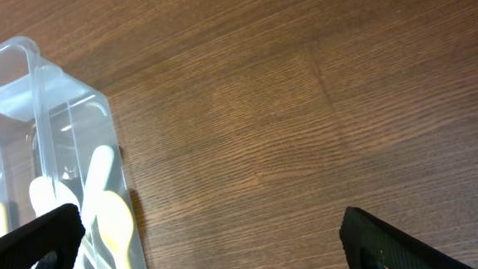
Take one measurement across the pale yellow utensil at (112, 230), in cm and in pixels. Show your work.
Real size ≈ 3.1 cm
Edge pixels: (99, 233), (133, 227)
Size in the image = √((133 − 99)² + (233 − 227)²) = 35 px
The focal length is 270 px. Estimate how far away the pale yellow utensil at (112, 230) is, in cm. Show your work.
Depth = focal length × real size / size in the image = 270 × 3.1 / 35 = 23.9 cm
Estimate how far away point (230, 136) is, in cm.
23.7
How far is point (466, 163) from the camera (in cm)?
18.6
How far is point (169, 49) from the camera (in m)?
0.28
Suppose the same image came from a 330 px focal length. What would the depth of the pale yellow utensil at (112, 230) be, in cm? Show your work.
Depth = focal length × real size / size in the image = 330 × 3.1 / 35 = 29.2 cm
